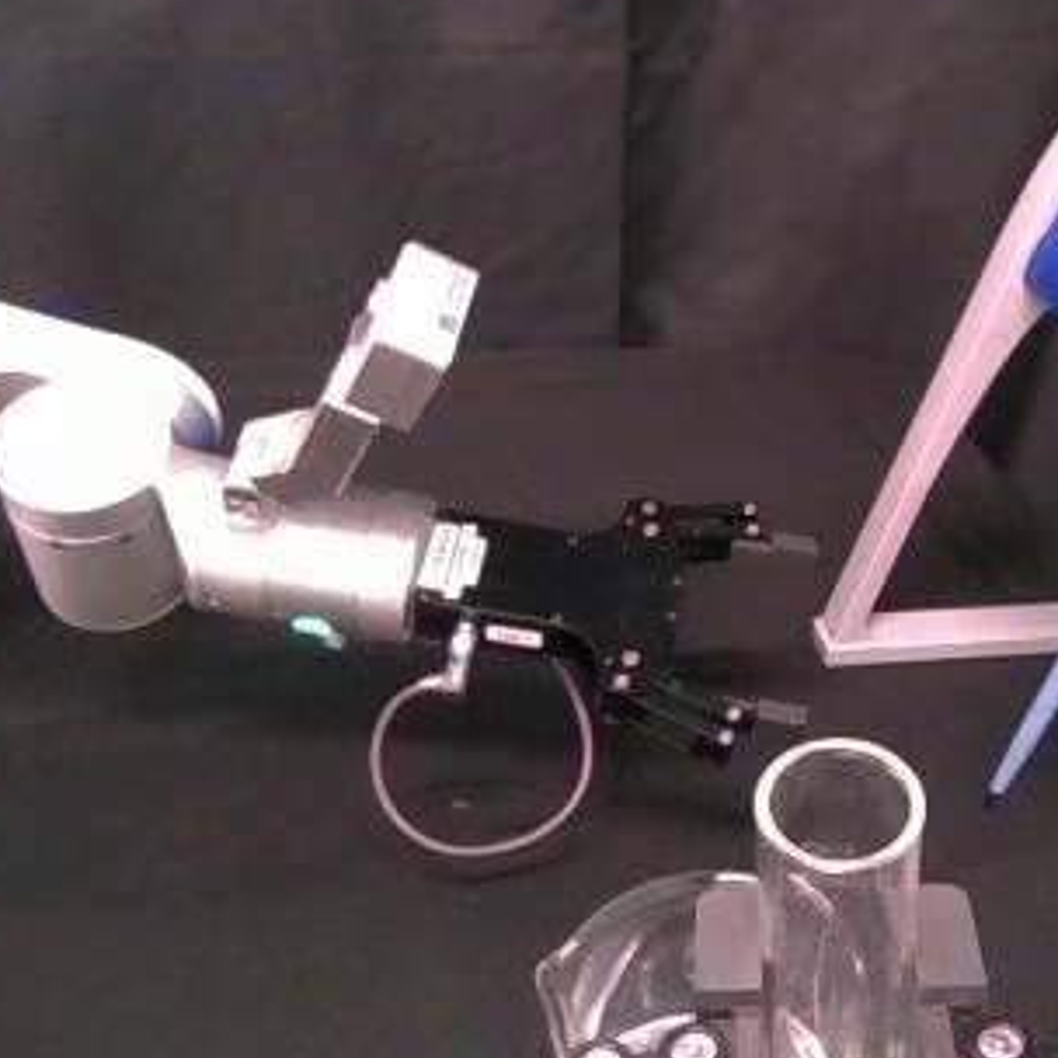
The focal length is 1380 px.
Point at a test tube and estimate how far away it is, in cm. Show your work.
Position in the image: (837, 798)
Edges: (763, 974), (913, 974)
Apparent size = 913 - 763 = 150 px
True size ≈ 1.5 cm
Depth = focal length · true size / apparent size = 1380 · 1.5 / 150 = 13.8 cm
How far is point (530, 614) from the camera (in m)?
0.503
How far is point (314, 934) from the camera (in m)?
0.508
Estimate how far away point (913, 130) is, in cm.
91.3
